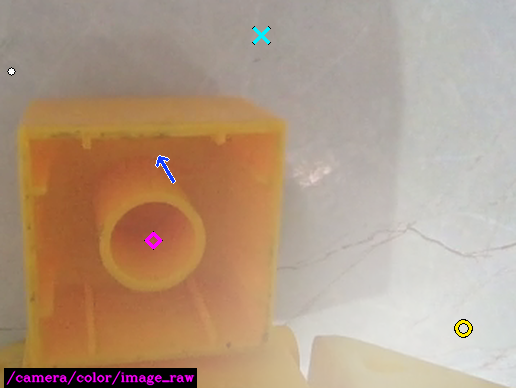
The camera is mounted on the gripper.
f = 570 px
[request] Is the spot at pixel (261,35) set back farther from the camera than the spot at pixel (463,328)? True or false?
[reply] False.
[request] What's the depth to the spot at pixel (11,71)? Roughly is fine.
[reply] Roughly 77 mm.
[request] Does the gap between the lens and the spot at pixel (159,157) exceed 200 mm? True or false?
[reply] False.
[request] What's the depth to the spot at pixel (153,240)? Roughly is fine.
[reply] Its depth is about 79 mm.
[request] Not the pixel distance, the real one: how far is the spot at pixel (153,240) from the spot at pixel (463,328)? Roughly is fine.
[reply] My estimate is 72 mm.
